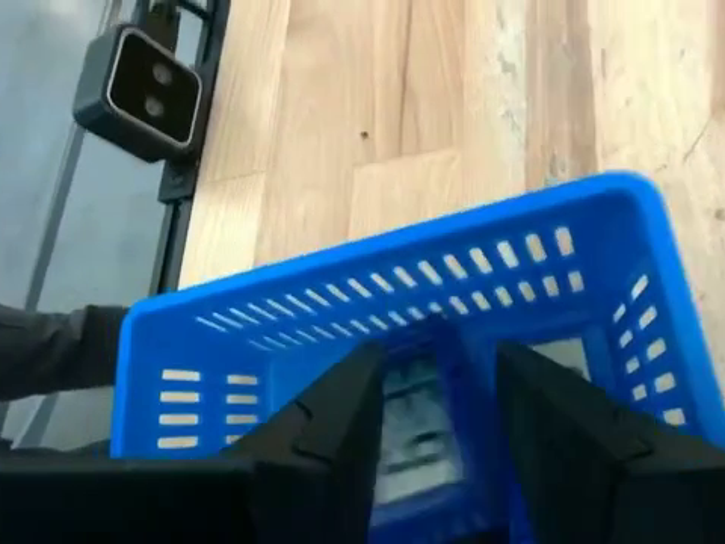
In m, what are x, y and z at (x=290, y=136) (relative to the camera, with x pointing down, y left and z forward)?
(-0.063, 0.033, 0.229)

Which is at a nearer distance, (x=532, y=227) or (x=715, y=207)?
(x=532, y=227)

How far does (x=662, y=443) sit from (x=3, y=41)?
3057mm

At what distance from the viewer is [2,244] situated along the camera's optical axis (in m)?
1.81

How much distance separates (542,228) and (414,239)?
0.03 meters

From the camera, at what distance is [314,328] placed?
16.5 cm

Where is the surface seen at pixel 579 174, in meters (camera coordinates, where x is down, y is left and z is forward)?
(-0.032, -0.072, 0.159)

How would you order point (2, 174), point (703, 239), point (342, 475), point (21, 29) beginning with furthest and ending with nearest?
1. point (21, 29)
2. point (2, 174)
3. point (703, 239)
4. point (342, 475)

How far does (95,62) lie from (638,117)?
0.22m

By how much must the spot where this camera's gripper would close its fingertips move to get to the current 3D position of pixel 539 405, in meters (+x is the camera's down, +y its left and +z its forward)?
(0.002, -0.012, -0.031)

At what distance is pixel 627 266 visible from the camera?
0.365ft

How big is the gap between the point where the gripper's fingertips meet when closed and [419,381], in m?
0.05

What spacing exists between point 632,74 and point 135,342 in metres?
0.18

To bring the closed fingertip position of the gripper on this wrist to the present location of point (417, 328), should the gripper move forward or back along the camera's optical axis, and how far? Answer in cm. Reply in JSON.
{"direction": "forward", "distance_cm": 5.3}

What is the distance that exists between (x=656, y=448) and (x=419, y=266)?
7.6cm

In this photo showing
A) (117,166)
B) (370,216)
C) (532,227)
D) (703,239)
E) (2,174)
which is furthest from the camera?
(2,174)

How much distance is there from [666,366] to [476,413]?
0.215ft

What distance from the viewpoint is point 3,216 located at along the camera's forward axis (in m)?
1.87

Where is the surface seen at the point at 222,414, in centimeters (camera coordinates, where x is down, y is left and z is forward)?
(5.1, 4.9, 17.6)

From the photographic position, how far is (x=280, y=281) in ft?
0.44

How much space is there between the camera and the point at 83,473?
3.6 cm

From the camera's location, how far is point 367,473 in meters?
0.08

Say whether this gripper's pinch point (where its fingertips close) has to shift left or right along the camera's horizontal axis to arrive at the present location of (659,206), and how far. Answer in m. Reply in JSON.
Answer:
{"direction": "right", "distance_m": 0.042}

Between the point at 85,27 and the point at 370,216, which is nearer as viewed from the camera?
the point at 370,216

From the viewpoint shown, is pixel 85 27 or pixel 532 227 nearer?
pixel 532 227

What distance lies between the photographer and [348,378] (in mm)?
83

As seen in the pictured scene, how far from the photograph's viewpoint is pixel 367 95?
21.3 centimetres
